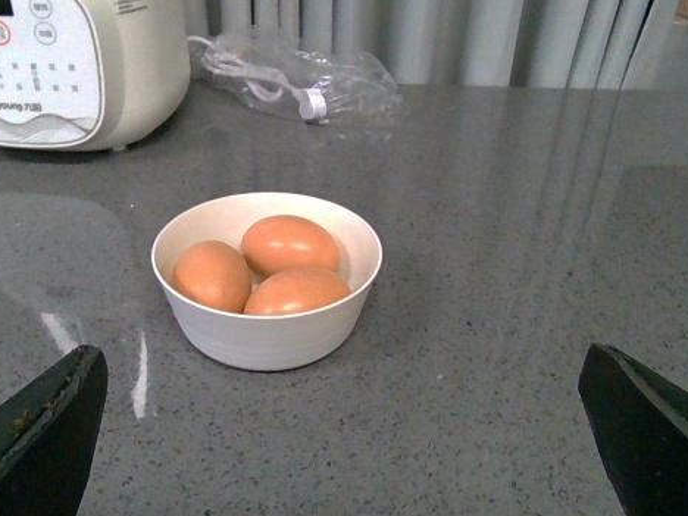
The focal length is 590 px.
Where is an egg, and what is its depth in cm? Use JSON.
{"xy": [294, 290], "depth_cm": 27.6}
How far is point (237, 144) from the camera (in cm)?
54.4
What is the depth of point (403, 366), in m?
0.297
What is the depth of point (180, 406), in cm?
27.4
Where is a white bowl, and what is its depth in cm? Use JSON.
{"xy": [235, 340], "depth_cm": 27.0}
